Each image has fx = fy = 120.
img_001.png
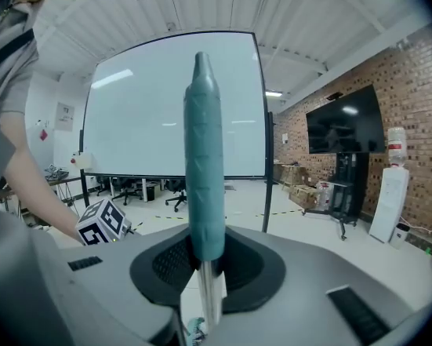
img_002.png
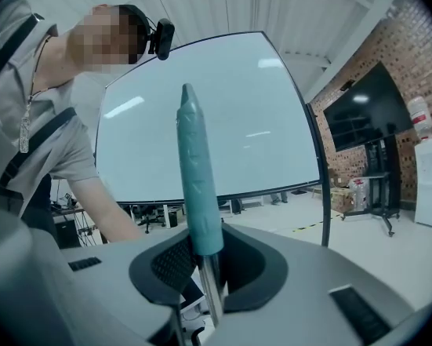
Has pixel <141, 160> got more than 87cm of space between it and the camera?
Nope.
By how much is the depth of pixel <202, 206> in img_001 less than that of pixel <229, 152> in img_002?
35.4cm.
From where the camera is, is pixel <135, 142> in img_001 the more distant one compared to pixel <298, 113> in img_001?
Nope.
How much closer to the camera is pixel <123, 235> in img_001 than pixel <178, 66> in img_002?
27.4cm.
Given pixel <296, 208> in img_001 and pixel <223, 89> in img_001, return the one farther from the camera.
Pixel <296, 208> in img_001.
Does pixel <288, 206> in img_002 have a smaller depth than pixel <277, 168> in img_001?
Yep.
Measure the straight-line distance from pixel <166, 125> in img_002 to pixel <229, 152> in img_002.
29.8cm.
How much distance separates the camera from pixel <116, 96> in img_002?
53.0cm.
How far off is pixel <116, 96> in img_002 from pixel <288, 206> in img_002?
320.0cm.
